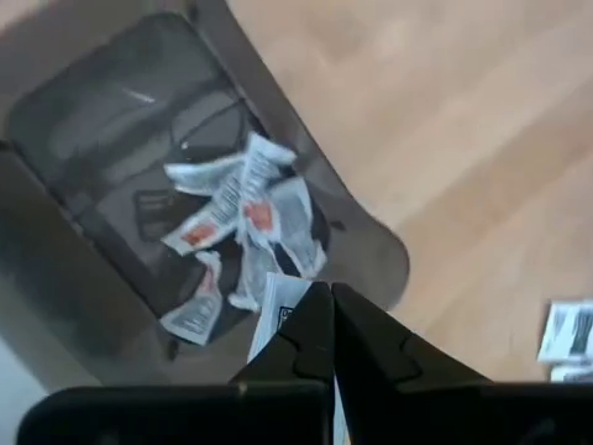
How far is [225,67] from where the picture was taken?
23.0cm

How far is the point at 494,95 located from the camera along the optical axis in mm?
273

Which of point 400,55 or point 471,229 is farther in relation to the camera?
point 471,229

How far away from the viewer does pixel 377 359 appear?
0.066m

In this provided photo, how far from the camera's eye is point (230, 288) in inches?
9.25

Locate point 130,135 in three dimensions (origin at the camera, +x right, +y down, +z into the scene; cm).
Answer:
(-9.3, -4.9, 22.2)

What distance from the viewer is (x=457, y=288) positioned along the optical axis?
0.932 feet

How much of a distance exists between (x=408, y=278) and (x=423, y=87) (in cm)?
12.7

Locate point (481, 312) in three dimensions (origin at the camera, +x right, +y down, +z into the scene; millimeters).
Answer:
(134, 65, 291)

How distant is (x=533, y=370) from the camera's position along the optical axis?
12.15 inches

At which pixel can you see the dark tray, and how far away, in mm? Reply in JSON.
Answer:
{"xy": [114, 118], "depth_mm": 219}

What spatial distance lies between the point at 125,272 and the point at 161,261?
21 millimetres

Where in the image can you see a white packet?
[276, 308]

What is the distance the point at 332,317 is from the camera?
84mm

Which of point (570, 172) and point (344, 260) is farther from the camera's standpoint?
point (570, 172)

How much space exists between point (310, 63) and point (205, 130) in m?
0.075

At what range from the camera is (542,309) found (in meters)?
0.304

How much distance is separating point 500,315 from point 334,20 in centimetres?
23.6

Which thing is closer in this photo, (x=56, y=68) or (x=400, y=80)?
(x=56, y=68)
